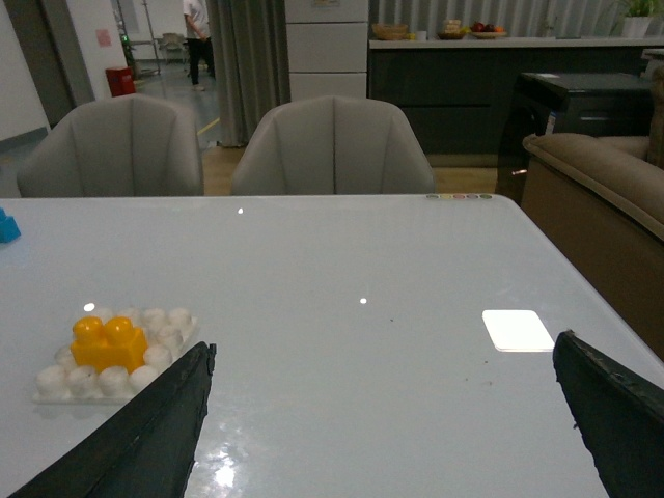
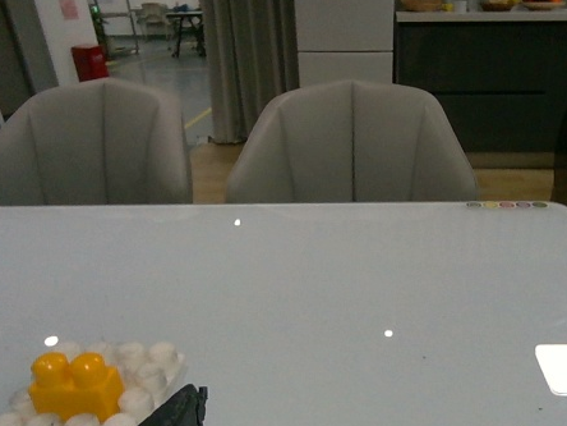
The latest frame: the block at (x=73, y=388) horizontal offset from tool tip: 237 mm left
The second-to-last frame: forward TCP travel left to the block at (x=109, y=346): 236 mm
